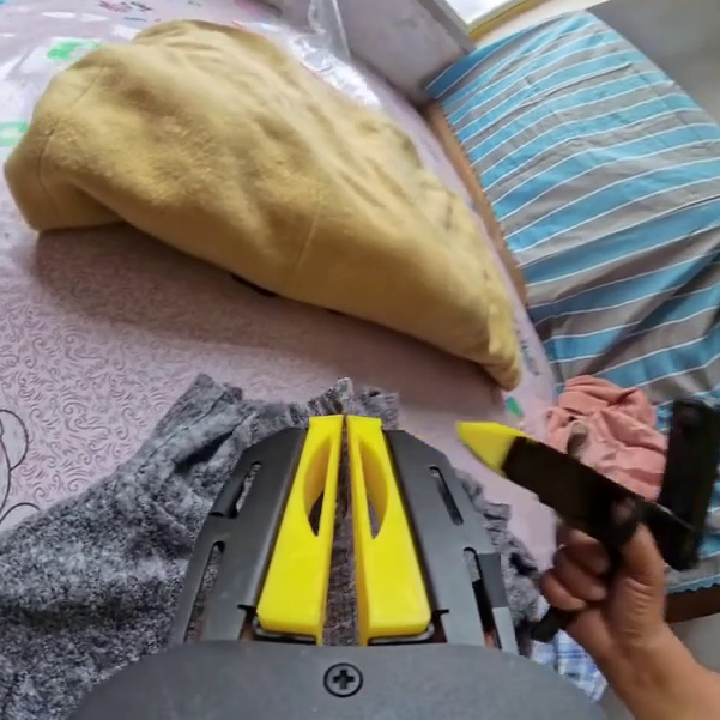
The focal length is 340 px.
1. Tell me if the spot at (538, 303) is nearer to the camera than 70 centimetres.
no
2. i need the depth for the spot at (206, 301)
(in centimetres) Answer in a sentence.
It's 22.0 centimetres away.
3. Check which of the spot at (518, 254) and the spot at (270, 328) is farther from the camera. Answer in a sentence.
The spot at (518, 254) is more distant.
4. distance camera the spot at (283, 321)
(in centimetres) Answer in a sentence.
The spot at (283, 321) sits about 26.3 centimetres away.
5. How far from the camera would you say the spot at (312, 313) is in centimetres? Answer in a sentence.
The camera is 29.2 centimetres from the spot at (312, 313).
